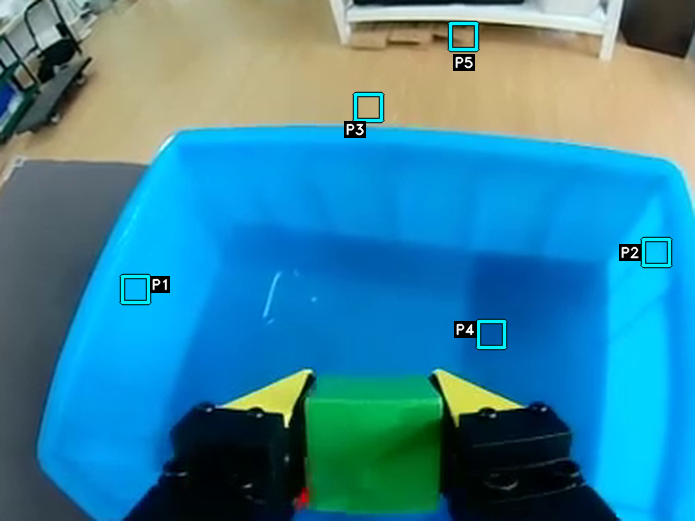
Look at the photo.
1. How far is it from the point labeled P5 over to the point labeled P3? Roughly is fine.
0.51 m
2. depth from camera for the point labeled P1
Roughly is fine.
0.16 m
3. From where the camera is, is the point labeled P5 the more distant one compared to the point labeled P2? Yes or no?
yes
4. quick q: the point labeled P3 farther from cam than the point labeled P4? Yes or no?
yes
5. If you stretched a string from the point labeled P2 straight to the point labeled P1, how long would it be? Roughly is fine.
0.21 m
